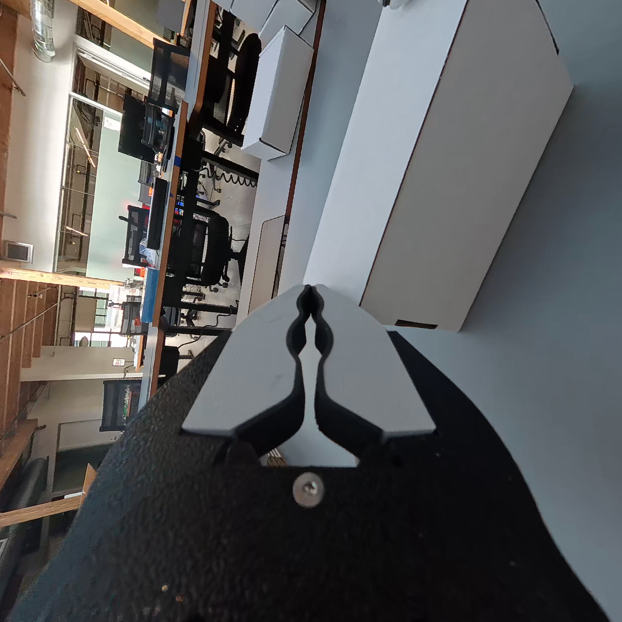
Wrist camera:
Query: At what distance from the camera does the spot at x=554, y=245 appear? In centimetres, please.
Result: Roughly 14.7 centimetres.
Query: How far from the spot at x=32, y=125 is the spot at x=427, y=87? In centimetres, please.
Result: Just about 801.1 centimetres.
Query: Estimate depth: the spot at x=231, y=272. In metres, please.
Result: The depth is 3.082 metres.
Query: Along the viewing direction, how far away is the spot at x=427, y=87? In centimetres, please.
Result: The camera is 10.4 centimetres from the spot at x=427, y=87.
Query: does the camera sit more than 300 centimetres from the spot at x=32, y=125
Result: Yes
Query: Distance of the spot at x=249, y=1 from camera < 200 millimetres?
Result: No
